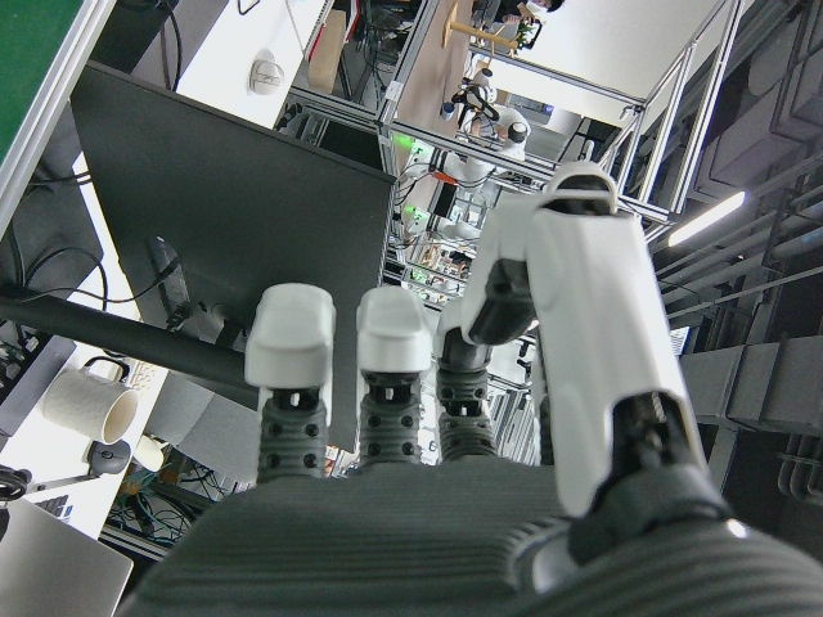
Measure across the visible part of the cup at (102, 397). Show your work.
Real size ≈ 11.9 cm
Endpoints: (56, 378), (136, 412)
Size in the image = sqrt((136 - 56)^2 + (412 - 378)^2) = 87 px
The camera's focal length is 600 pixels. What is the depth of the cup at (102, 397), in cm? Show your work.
Depth = focal length * real size / size in the image = 600 * 11.9 / 87 = 82.1 cm
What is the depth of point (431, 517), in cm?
18.1
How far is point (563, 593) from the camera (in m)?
0.140
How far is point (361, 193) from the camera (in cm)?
49.1
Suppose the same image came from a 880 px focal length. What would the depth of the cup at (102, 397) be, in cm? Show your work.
Depth = focal length * real size / size in the image = 880 * 11.9 / 87 = 120.4 cm
